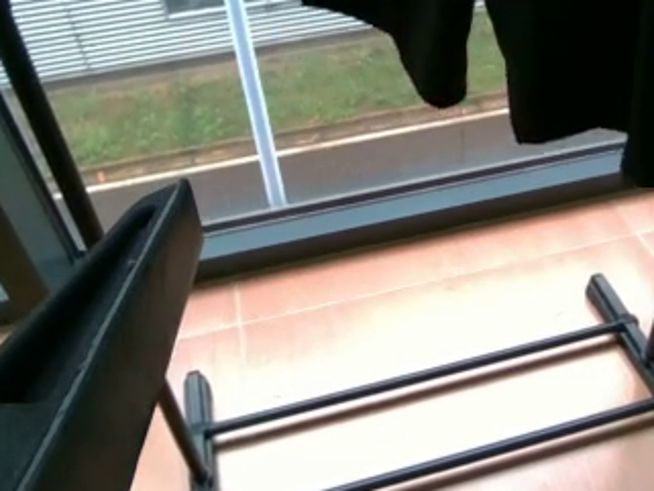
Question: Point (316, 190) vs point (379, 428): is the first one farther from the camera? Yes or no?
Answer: Yes

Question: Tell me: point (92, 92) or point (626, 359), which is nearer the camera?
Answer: Point (626, 359)

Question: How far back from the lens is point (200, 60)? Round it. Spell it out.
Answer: Four feet

